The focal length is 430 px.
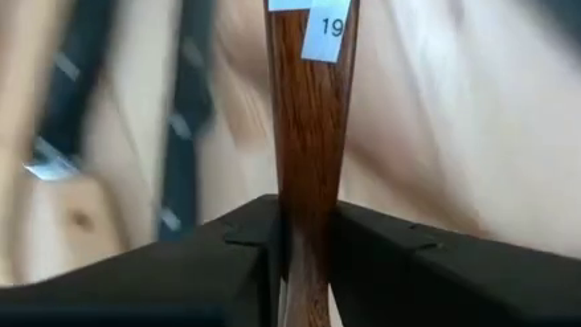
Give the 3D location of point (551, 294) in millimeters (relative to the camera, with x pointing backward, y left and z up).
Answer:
(-44, -25, -13)

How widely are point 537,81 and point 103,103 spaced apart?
0.19 meters

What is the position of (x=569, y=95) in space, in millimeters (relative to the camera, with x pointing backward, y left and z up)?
(-177, -112, 27)

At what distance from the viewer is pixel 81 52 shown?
19.7 centimetres

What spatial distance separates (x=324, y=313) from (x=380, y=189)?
9.6 centimetres

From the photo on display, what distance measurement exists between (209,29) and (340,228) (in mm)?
135

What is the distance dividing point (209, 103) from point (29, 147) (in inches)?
3.70

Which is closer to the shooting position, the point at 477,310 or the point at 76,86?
the point at 477,310

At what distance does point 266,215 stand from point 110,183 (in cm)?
14.5

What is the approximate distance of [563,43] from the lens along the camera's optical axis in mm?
175

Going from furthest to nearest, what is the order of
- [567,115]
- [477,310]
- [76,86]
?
1. [76,86]
2. [567,115]
3. [477,310]

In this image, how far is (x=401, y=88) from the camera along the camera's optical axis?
183 millimetres

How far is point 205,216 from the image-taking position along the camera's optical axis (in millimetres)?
196

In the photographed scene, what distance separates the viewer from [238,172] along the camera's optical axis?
0.634 ft

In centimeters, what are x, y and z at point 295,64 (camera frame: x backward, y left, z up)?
(-8.2, -0.1, 1.9)

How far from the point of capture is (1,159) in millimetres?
205

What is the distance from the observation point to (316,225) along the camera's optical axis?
93 mm

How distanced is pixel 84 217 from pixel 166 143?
5.5cm

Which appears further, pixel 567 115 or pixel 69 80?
pixel 69 80

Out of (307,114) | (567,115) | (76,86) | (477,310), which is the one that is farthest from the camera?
(76,86)

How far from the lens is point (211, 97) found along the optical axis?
19.2 centimetres

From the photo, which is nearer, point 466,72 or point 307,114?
point 307,114

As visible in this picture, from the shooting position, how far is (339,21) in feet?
0.27
